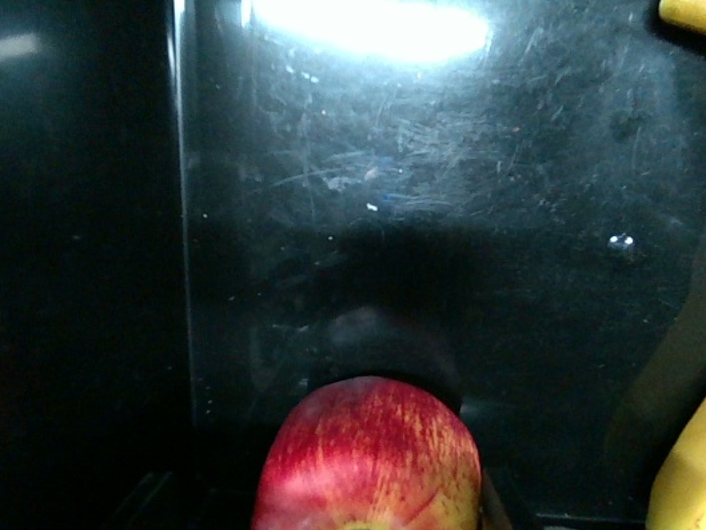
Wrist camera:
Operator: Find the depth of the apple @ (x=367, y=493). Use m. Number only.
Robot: 0.131
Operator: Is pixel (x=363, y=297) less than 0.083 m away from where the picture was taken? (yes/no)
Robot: no
